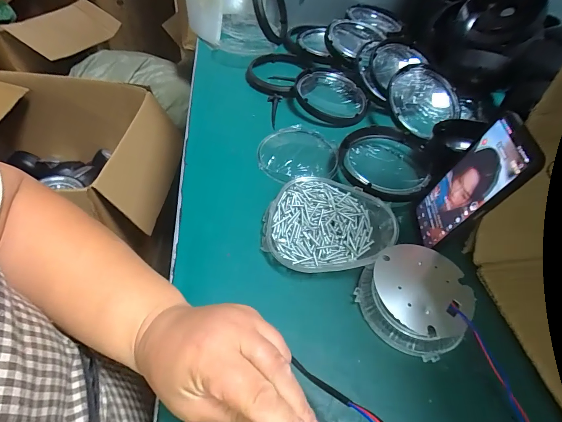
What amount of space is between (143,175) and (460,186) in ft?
3.427

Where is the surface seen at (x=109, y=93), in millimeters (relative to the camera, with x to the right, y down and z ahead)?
(-556, -381, 1053)

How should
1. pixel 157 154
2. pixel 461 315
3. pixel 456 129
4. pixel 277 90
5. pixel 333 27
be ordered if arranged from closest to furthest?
pixel 461 315 < pixel 456 129 < pixel 277 90 < pixel 333 27 < pixel 157 154

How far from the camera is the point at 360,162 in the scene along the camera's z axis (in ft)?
1.668

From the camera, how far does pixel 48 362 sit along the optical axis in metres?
0.227

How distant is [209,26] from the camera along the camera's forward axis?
2.262ft

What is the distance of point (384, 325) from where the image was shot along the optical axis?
1.114 feet

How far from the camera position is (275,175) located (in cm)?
47.1

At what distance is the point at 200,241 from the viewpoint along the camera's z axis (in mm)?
975

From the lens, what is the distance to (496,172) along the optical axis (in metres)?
0.320

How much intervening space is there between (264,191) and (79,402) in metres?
0.634

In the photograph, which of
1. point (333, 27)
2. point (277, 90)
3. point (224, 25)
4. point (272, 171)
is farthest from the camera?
point (224, 25)

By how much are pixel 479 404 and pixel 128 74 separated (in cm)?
157.3

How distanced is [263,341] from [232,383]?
1.34 inches

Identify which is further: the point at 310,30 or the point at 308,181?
the point at 310,30

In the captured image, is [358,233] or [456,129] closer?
[358,233]

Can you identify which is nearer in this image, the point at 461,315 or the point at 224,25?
the point at 461,315

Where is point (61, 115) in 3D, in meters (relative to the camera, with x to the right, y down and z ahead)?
(-0.757, -0.328, 1.121)

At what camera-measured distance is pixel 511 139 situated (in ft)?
1.021

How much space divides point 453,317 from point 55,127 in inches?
52.19

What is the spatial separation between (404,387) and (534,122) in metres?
0.278

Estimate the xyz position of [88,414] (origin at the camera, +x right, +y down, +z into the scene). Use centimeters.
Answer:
(-14.2, 15.0, 24.7)

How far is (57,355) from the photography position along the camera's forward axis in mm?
240
